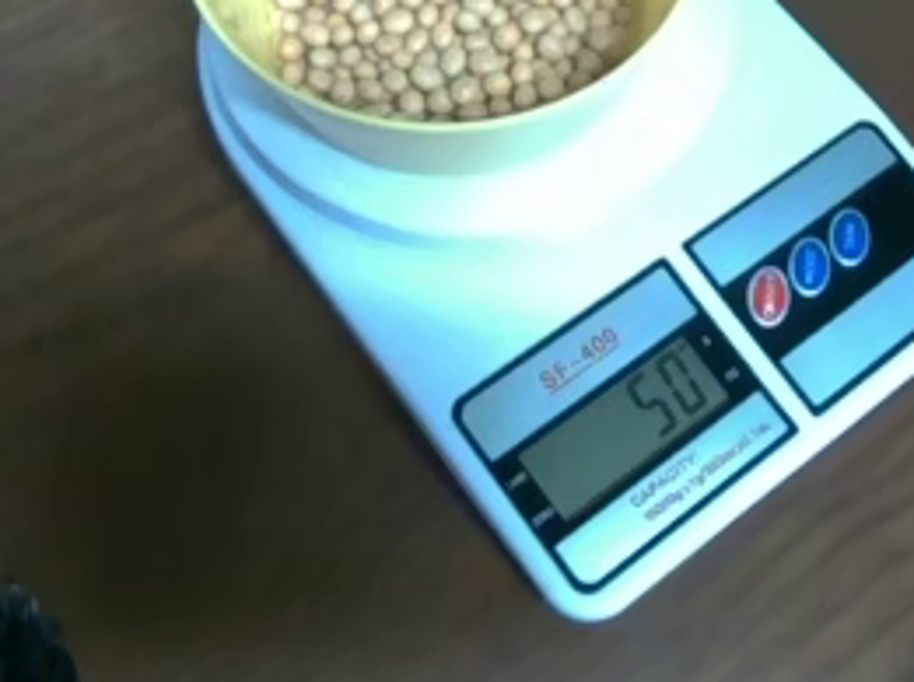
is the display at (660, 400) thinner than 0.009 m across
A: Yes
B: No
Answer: B
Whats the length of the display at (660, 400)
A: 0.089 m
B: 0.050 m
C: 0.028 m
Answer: B
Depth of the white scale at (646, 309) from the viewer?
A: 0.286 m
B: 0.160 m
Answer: A
